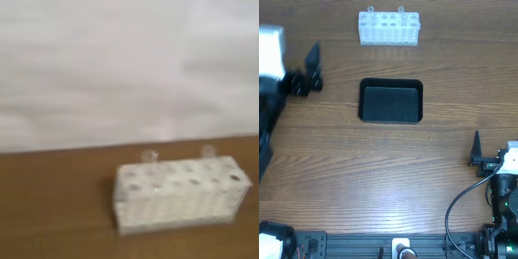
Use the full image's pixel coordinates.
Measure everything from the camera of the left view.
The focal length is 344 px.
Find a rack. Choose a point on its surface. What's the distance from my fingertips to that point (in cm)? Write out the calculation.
Where the fingertips would meet: pixel (94, 237), depth ≈ 9.6 cm
Rack: pixel (182, 196), depth ≈ 46.7 cm
Forward = object depth - fingertip depth = 46.7 - 9.6 = 37.1 cm
Right of the fingertips ≈ 12.0 cm
Down from the fingertips ≈ 8.0 cm
Total distance = sqrt(forward^2 + right^2 + down^2) = sqrt(37.1^2 + 12.0^2 + 8.0^2) = 39.8 cm
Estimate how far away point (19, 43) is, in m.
0.495
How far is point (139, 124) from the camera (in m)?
0.625
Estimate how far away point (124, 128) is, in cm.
62.7
